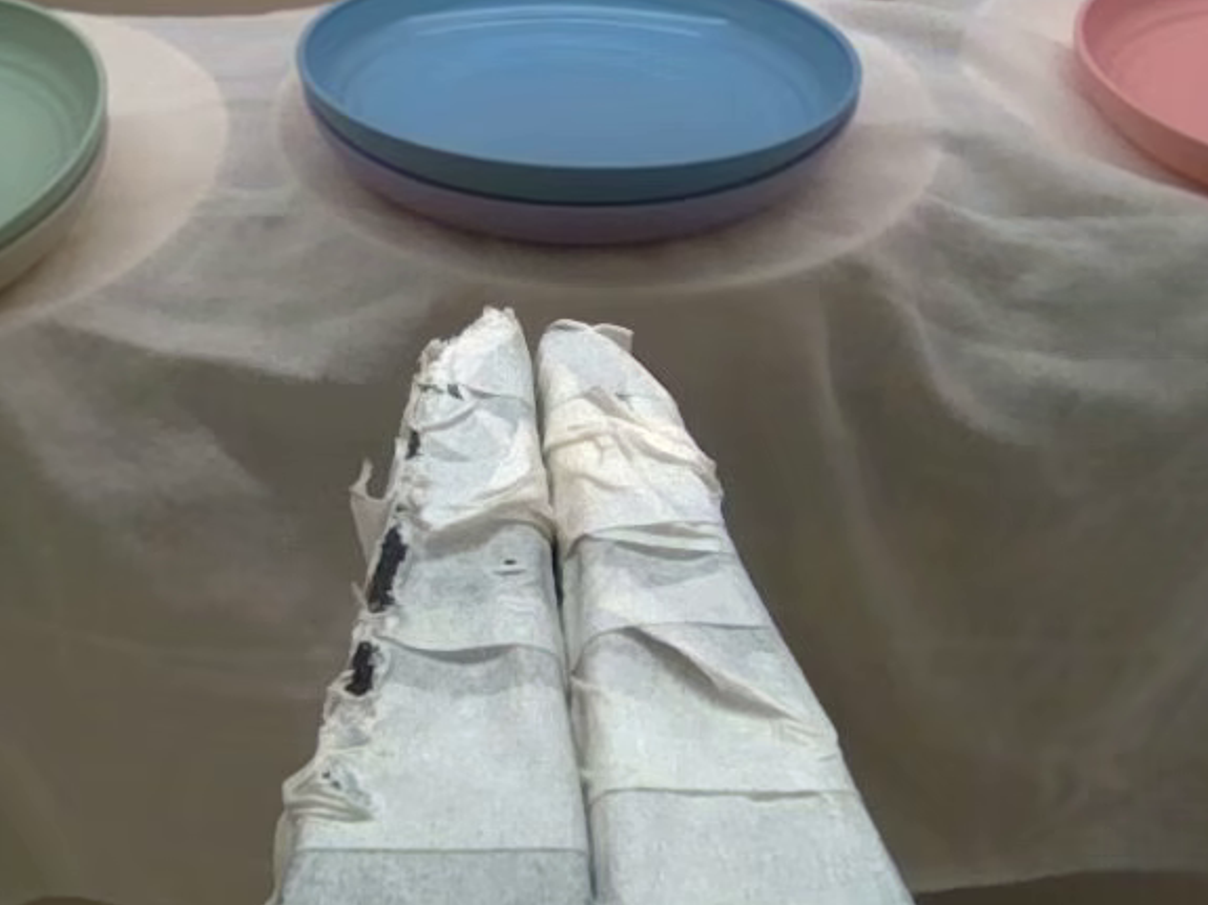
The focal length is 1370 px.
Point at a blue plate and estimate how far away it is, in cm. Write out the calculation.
Pixel: (570, 80)
Edges: (303, 81), (858, 81)
Apparent span = 858 − 303 = 555 px
True span ≈ 19.3 cm
Depth = focal length × true span ÷ apparent span = 1370 × 19.3 ÷ 555 = 47.6 cm
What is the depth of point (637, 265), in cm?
42.6
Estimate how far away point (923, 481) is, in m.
0.439
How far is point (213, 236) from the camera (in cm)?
44.9
